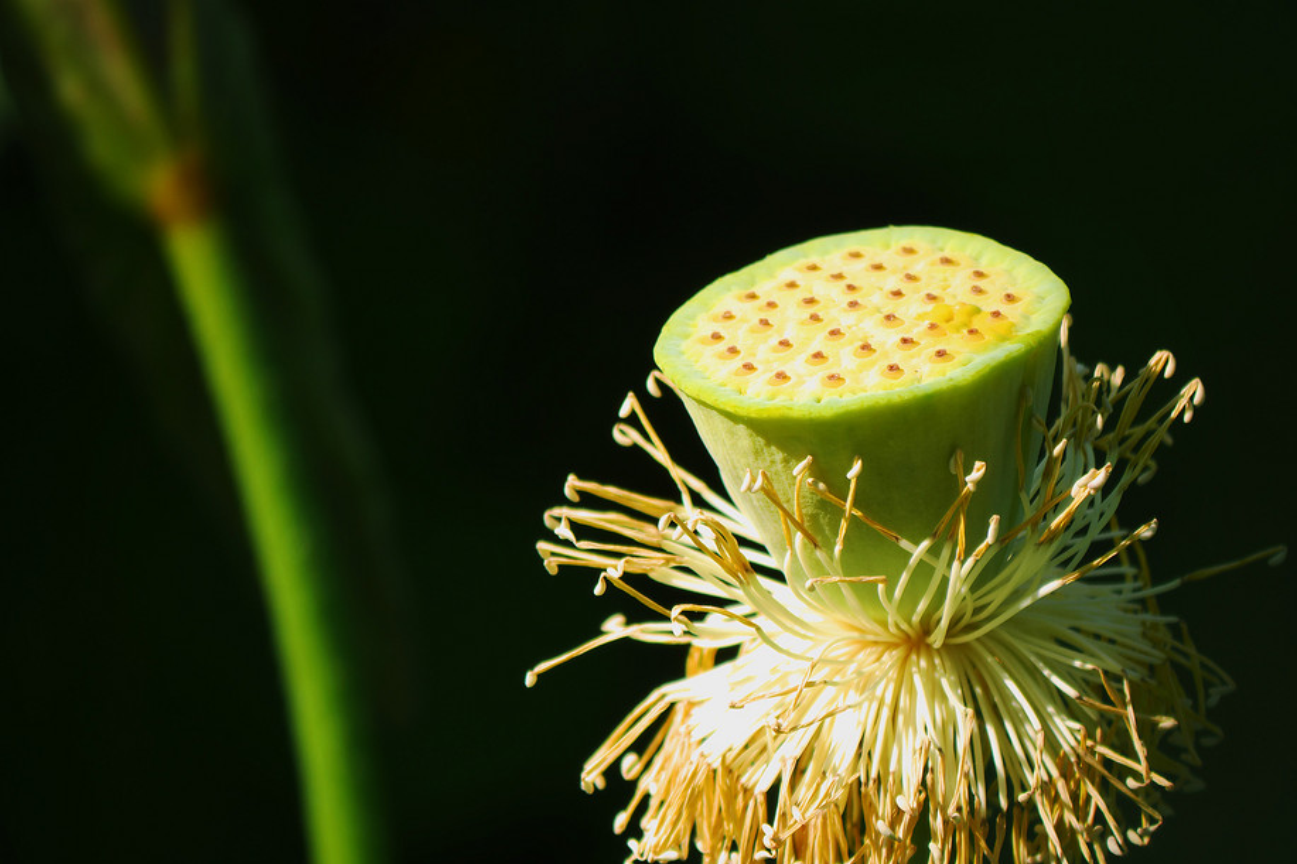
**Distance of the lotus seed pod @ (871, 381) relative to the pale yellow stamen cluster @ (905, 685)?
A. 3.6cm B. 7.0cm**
A. 3.6cm

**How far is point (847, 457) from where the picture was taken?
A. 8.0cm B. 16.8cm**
B. 16.8cm

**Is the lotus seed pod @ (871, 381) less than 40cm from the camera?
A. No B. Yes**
B. Yes

